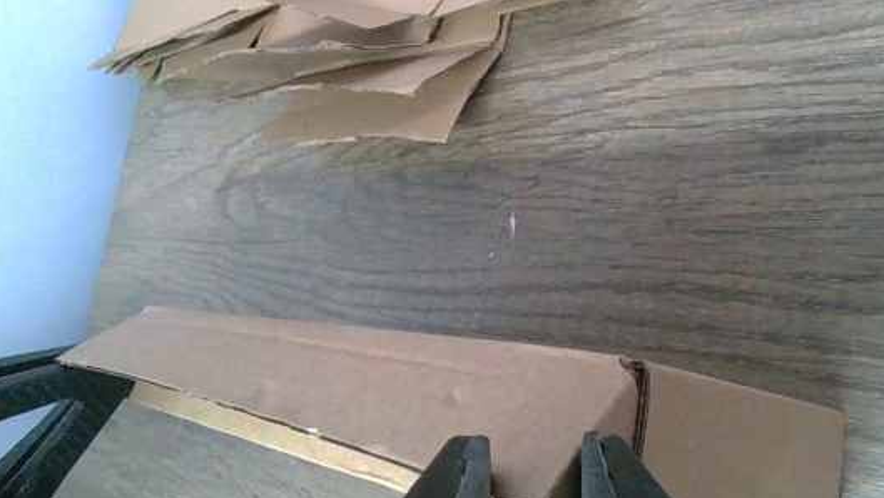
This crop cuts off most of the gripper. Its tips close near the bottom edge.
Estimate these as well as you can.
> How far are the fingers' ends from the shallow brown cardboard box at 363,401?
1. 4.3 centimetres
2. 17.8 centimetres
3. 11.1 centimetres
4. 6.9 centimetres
1
